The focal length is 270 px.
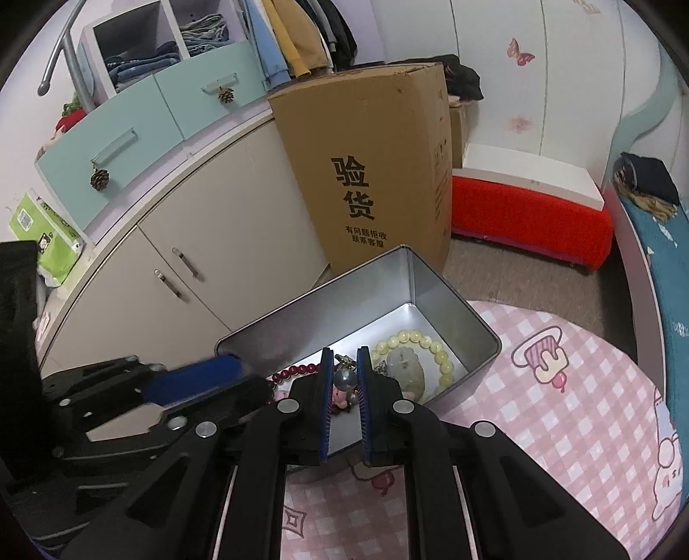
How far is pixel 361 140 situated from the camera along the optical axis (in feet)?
1.970

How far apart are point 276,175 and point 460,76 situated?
74.8cm

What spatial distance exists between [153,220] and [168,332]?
0.287 metres

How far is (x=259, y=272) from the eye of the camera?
83.0 centimetres

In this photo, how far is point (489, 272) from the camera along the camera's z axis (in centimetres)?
103.9

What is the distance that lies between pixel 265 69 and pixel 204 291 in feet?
2.396

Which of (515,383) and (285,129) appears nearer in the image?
(515,383)

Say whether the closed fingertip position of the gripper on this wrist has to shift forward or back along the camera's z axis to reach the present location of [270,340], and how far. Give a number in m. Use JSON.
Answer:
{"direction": "forward", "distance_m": 0.045}

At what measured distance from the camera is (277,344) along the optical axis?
18.0cm

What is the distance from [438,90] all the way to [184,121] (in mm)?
700

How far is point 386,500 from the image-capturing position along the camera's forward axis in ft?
0.423

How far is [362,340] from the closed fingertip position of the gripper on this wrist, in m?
0.080

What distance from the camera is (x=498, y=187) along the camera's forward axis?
2.759ft

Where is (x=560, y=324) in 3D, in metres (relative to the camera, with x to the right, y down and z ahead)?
(0.177, 0.030, 0.166)

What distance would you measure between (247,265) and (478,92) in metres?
1.078

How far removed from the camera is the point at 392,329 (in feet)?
0.681

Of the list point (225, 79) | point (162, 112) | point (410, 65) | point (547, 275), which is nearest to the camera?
point (162, 112)

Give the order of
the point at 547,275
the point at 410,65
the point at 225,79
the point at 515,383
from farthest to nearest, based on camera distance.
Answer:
the point at 547,275, the point at 225,79, the point at 410,65, the point at 515,383

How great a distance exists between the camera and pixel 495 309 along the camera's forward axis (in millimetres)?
193

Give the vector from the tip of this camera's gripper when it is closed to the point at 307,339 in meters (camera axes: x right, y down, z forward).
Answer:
(-0.029, 0.001, 0.063)

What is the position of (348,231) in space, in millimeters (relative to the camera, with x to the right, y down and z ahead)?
(7, -200, 918)

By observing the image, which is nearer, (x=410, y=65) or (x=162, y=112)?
(x=162, y=112)

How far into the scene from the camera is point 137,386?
3.80 inches

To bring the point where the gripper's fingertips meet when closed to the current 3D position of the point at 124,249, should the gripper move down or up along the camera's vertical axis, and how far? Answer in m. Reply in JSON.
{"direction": "up", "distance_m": 0.122}

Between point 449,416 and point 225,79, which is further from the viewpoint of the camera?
point 225,79

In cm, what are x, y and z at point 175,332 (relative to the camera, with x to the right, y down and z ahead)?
(-45.2, 11.6, 59.5)

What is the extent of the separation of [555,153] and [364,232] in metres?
1.016
